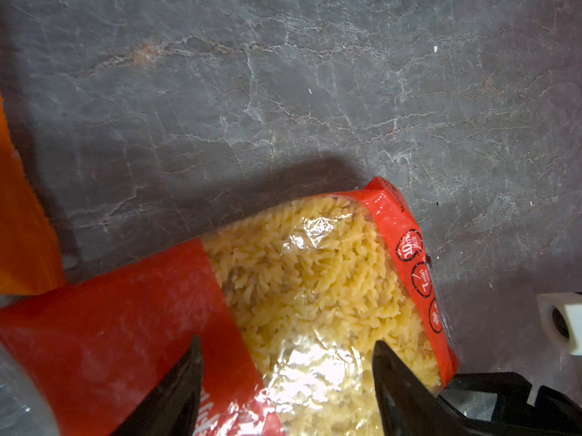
Dragging the orange bag at pixel column 0, row 253 to the right in the image: away from the centre or toward the centre?
1) away from the centre
2) toward the centre
2

If the photo were rotated 360 degrees, which side would the orange bag at pixel column 0, row 253 end up on, left or right?
1) left
2) right
1

